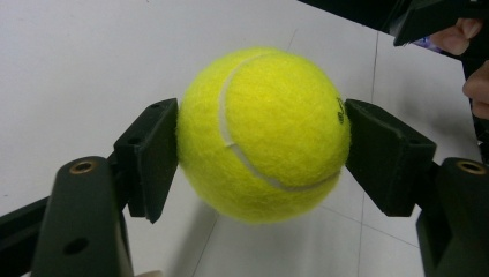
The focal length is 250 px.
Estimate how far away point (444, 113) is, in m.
0.254
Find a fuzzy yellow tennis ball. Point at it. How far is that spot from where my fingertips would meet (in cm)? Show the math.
Where the fingertips would meet: at (255, 127), depth ≈ 10.8 cm
Fuzzy yellow tennis ball: at (263, 125), depth ≈ 6.5 cm
Forward = object depth - fingertip depth = 6.5 - 10.8 = -4.3 cm
Right of the fingertips ≈ 0.0 cm
Down from the fingertips ≈ 0.1 cm
Straight-line distance = sqrt(forward^2 + right^2 + down^2) = sqrt((-4.3)^2 + 0.0^2 + 0.1^2) = 4.3 cm
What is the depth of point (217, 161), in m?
0.069
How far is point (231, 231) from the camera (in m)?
0.150
